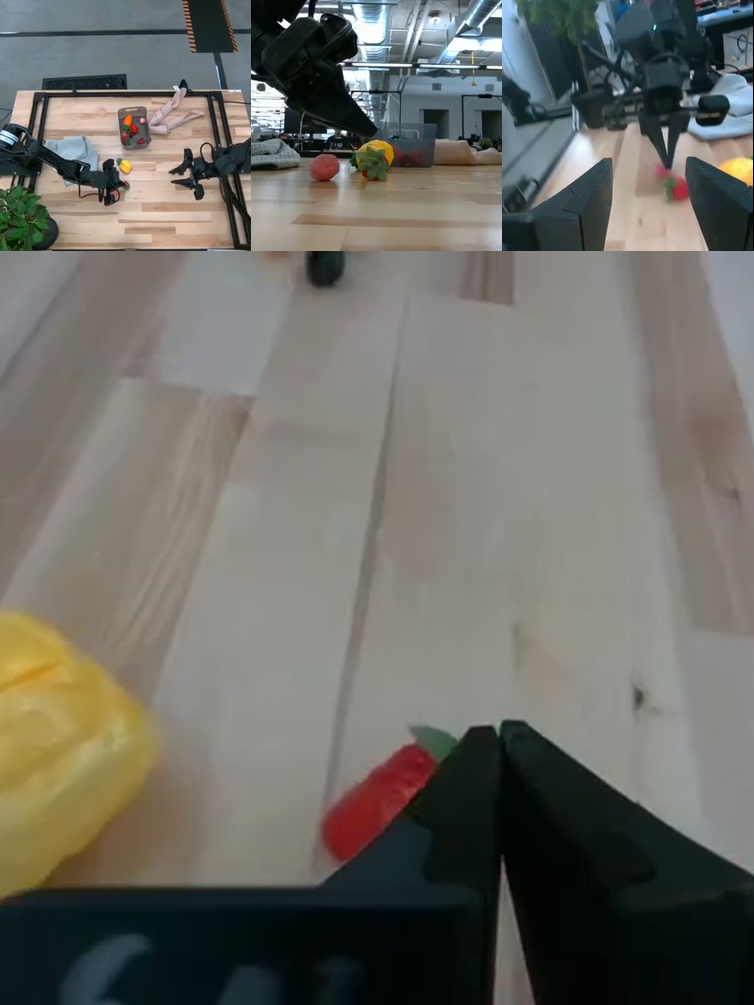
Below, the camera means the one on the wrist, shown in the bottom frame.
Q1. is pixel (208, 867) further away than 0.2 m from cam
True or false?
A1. false

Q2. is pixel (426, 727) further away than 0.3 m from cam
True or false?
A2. false

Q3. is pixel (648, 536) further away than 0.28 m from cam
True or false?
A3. false

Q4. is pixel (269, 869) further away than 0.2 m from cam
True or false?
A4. false

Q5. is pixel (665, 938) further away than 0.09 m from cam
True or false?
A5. false

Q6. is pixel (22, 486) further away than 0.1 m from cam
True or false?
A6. true

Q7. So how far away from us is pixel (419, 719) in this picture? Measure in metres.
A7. 0.165

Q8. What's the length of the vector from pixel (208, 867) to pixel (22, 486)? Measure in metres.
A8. 0.124

